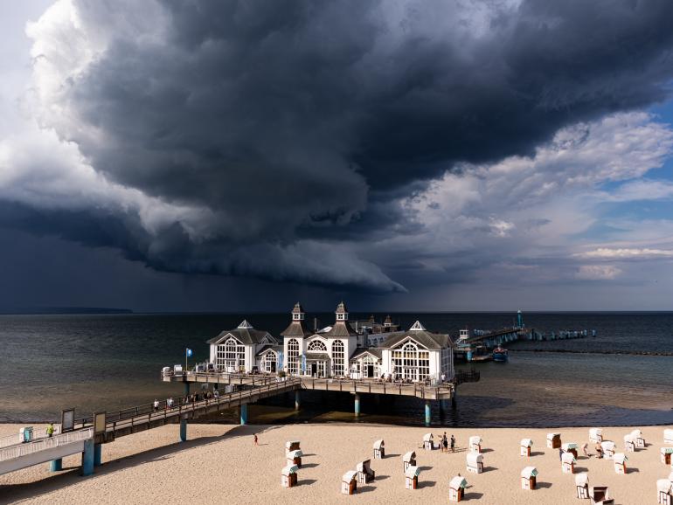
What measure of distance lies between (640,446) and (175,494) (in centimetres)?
3170

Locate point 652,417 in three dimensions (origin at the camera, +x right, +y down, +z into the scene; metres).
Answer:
(32.10, 16.74, 50.06)

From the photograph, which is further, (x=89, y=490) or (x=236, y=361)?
(x=236, y=361)

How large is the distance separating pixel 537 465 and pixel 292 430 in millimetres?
19932

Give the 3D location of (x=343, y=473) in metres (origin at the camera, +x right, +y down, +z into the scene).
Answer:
(0.39, 13.20, 29.36)

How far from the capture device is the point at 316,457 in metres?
32.9

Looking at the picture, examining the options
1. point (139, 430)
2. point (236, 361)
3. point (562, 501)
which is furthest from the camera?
point (236, 361)

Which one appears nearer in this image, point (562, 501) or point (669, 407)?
point (562, 501)

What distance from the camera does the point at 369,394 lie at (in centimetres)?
6075

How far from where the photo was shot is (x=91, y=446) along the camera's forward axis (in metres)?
30.3

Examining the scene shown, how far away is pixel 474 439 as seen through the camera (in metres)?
34.1

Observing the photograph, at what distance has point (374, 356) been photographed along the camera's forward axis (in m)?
54.5

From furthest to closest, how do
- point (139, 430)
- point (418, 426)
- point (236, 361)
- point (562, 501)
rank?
point (236, 361), point (418, 426), point (139, 430), point (562, 501)

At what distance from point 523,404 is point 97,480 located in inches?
1806

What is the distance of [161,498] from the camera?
84.0 feet

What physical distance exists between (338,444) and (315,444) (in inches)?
66.6

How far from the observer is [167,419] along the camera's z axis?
36.7m

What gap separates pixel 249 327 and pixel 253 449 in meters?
30.1

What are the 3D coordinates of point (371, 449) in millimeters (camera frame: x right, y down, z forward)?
(2459, 14037, 35094)

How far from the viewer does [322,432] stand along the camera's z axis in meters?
41.2

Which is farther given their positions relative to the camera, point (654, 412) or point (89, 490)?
point (654, 412)

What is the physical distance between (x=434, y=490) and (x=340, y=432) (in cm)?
1530

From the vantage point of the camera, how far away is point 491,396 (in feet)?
206
